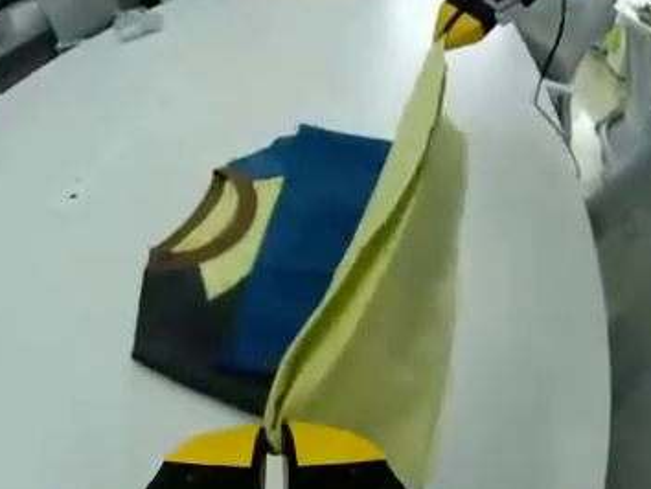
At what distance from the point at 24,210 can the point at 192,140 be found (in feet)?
0.769

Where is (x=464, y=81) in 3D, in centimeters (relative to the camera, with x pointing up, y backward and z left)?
(28.2, -61.6, -25.1)

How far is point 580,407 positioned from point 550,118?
19.13 inches

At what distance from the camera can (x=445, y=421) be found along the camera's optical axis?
0.799 feet

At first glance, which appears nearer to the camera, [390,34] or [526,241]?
[526,241]

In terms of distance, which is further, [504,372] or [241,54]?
[241,54]

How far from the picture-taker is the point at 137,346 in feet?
0.863

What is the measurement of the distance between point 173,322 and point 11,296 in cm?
18.9

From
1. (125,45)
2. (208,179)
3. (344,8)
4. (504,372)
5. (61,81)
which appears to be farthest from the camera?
(344,8)

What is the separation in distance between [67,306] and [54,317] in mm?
16

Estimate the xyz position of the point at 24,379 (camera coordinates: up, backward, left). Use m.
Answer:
(-0.113, -0.236, 0.243)

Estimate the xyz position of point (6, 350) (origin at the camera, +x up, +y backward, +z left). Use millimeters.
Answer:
(-95, -250, 278)

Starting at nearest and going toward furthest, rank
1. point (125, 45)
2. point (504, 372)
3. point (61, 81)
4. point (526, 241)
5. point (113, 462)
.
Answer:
point (113, 462) < point (504, 372) < point (526, 241) < point (61, 81) < point (125, 45)

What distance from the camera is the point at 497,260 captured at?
344 mm

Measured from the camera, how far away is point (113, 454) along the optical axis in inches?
8.30

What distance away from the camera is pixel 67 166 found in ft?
1.413

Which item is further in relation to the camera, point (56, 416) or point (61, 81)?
point (61, 81)

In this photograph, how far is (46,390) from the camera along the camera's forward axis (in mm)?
234

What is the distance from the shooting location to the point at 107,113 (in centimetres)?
52.7

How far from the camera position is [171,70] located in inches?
25.01

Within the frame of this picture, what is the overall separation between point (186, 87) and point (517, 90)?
1.916 feet

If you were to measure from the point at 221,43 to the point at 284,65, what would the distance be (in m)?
0.209

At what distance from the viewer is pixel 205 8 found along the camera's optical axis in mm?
989
